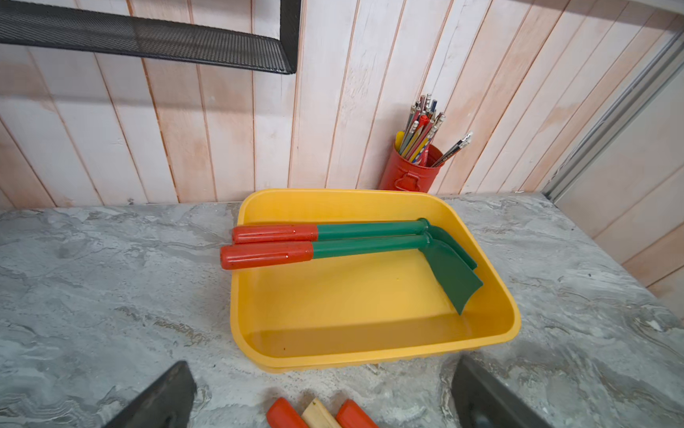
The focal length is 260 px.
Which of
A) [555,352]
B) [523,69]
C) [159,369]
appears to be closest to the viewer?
[159,369]

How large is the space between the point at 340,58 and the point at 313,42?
46mm

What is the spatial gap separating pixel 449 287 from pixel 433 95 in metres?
0.303

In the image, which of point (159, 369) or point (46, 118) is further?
point (46, 118)

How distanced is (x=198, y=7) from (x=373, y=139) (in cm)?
32.0

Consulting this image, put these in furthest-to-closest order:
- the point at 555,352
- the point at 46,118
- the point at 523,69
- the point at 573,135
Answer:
1. the point at 573,135
2. the point at 523,69
3. the point at 555,352
4. the point at 46,118

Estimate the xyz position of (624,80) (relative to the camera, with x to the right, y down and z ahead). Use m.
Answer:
(0.548, -0.244, 0.565)

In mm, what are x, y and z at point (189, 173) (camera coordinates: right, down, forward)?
(-263, -64, 437)

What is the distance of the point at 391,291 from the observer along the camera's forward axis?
15.82 inches

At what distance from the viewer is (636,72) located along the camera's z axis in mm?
560

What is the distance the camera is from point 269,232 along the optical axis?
1.048 feet

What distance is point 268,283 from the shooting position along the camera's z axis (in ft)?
1.198

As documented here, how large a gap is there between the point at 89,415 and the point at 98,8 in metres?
0.398

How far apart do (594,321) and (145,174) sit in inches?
30.06

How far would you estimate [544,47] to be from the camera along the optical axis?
47.2 centimetres

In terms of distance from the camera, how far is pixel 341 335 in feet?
1.118

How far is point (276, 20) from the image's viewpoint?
33.6cm

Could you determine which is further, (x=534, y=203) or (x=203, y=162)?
(x=534, y=203)

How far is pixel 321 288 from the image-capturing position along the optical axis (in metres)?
0.379

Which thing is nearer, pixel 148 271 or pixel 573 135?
pixel 148 271

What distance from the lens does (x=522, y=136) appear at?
59.3cm

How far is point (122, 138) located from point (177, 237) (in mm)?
160

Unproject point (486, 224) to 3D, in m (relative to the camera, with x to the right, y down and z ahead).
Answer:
(0.295, 0.021, 0.571)
